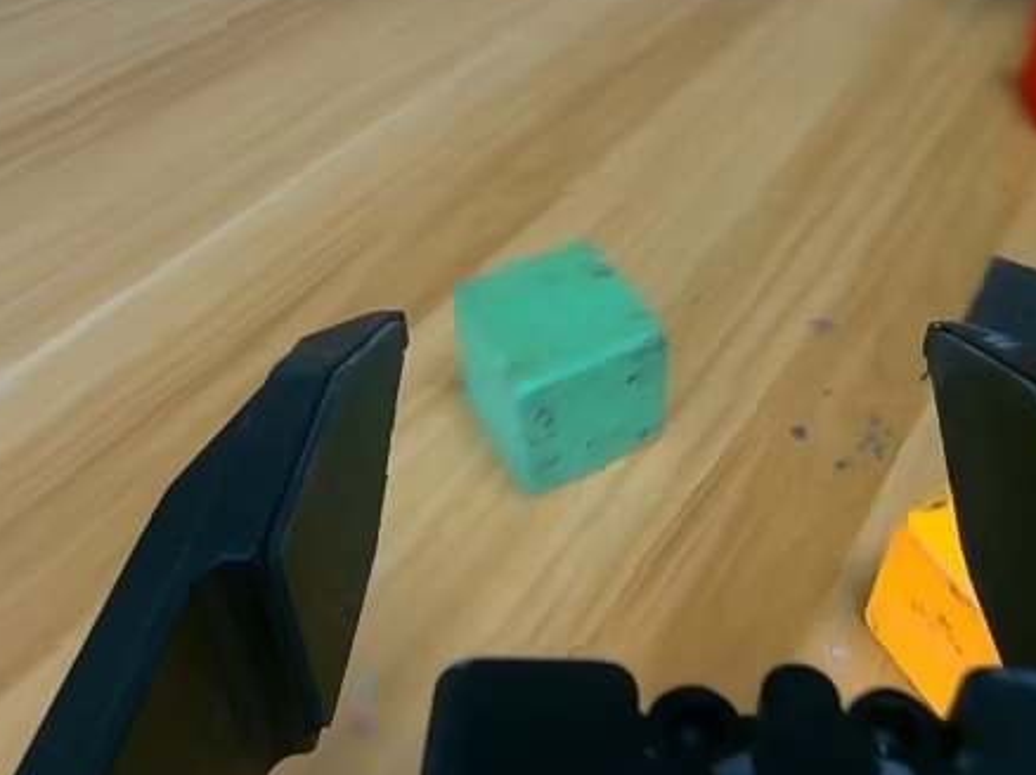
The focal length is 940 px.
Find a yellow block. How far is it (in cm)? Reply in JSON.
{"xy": [923, 613], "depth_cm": 17.6}
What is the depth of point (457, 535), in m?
0.219
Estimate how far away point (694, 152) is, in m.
0.343
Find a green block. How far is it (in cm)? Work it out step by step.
Pixel: (561, 341)
Edge pixels: (524, 261), (607, 462)
Apparent span = sqrt((607 - 524)^2 + (462 - 261)^2) = 217 px
Real span: about 5.3 cm
Depth = focal length * real span / apparent span = 940 * 5.3 / 217 = 23.0 cm
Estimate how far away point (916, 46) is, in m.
0.401
